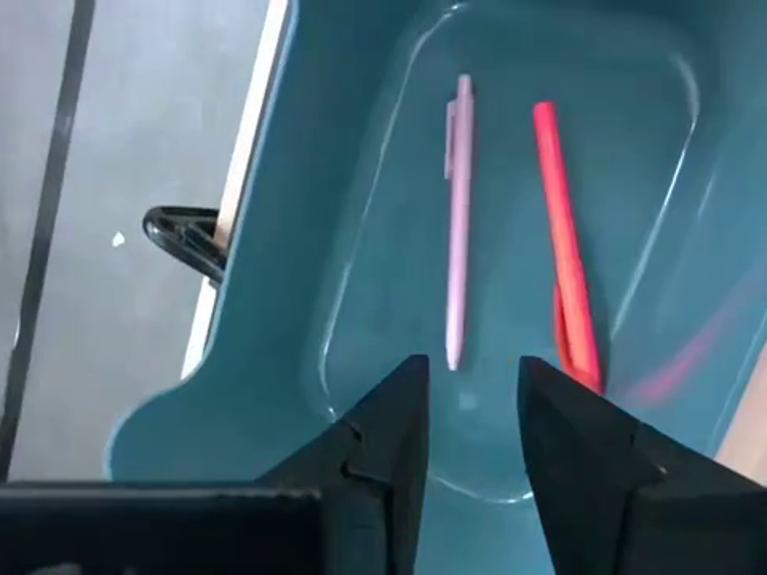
If the pale pink pen at 460,106 were turned to face toward the red-orange pen at 576,333, which way would it face in the image, right or left?

Right.

Sweeping upward from the bottom border of the picture, would the pale pink pen at 460,106 be reached before the red-orange pen at 576,333?

No.

If the gripper ignored the item closer to the image's bottom edge, which of the pale pink pen at 460,106 or the red-orange pen at 576,333 would it pick?

The pale pink pen.

